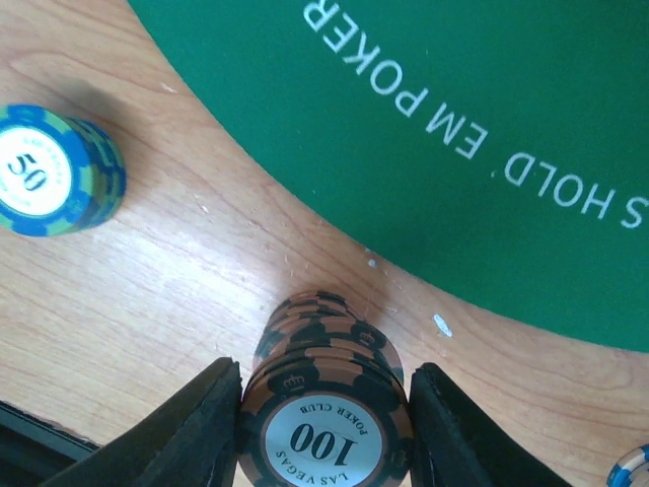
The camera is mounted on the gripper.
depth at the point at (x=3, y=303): 0.152 meters
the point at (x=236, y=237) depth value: 0.142 meters
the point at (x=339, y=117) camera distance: 0.130 meters
